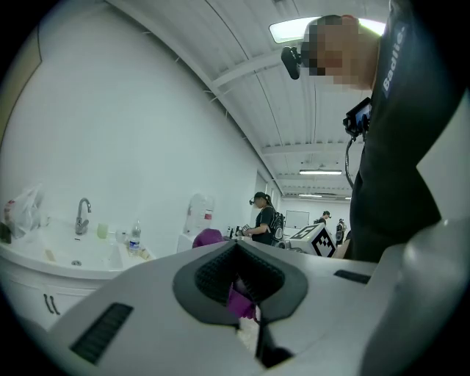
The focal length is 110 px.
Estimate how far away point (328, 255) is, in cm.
14.1
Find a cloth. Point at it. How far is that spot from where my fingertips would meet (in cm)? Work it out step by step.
Where the fingertips would meet: pixel (242, 239), depth ≈ 11.0 cm
Cloth: pixel (207, 237), depth ≈ 13.5 cm
Forward = object depth - fingertip depth = 13.5 - 11.0 = 2.5 cm
Right of the fingertips ≈ -4.4 cm
Down from the fingertips ≈ 1.1 cm
Total distance = sqrt(forward^2 + right^2 + down^2) = sqrt(2.5^2 + (-4.4)^2 + 1.1^2) = 5.2 cm
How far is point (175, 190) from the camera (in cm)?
108.0
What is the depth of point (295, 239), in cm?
18.7
